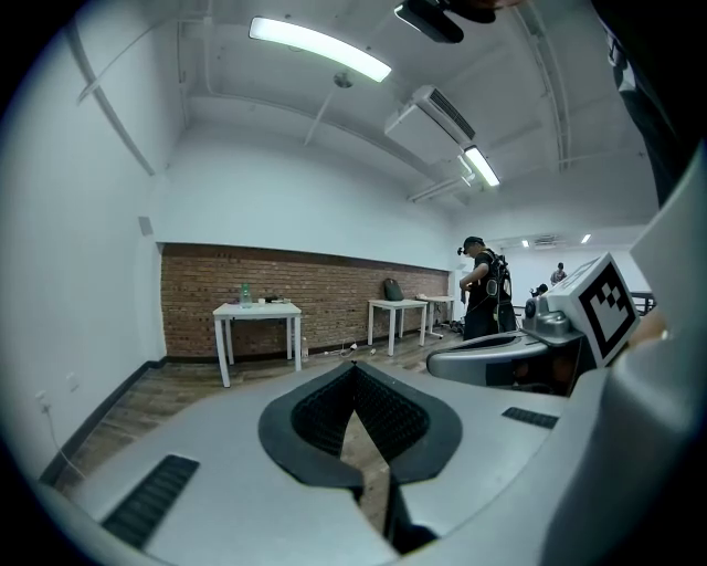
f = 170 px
How far into the scene is the white table at pixel (x=256, y=313), counting from the camera?
(A) 7.7ft (B) 4.6ft
Answer: (B) 4.6ft
Depth of the point at (x=405, y=164) from the viewer?
(A) 16.4ft (B) 8.5ft (C) 4.4ft
Answer: (B) 8.5ft
For the point at (x=331, y=228) and the bottle at pixel (x=244, y=295), whose distance to the camera is larger?
(A) the point at (x=331, y=228) (B) the bottle at pixel (x=244, y=295)
Answer: (A) the point at (x=331, y=228)
From where the camera stands, is the point at (x=481, y=233) or the point at (x=343, y=303) closer?
(A) the point at (x=481, y=233) (B) the point at (x=343, y=303)
Answer: (B) the point at (x=343, y=303)
What's the spatial distance between the bottle at pixel (x=244, y=295) and the point at (x=219, y=373)?
(A) 1.0ft (B) 1.8ft (C) 3.3ft
Answer: (C) 3.3ft
Please identify which of the point at (x=339, y=213) and the point at (x=219, y=373) is nearest the camera.
(A) the point at (x=219, y=373) (B) the point at (x=339, y=213)
Answer: (A) the point at (x=219, y=373)
How far apart, point to point, are the point at (x=481, y=233) and the white table at pixel (x=256, y=313)?
(A) 34.5ft (B) 75.7ft (C) 15.7ft
Answer: (C) 15.7ft
